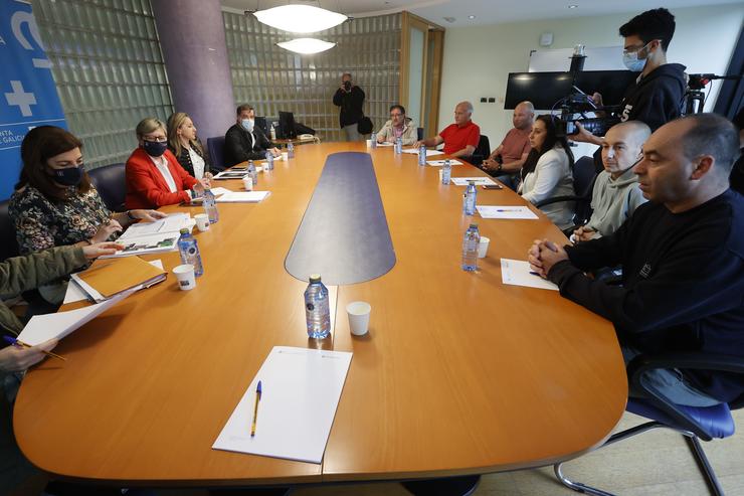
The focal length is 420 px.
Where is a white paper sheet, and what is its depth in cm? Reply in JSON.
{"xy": [289, 405], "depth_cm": 93.3}
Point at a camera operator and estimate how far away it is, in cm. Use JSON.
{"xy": [653, 76], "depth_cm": 211.8}
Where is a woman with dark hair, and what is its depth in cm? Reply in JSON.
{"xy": [60, 200], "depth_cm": 168.8}
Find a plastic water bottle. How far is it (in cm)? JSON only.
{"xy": [317, 309], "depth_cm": 112.0}
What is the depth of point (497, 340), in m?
1.120
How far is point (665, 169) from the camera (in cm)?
120.6
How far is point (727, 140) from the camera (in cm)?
112.8
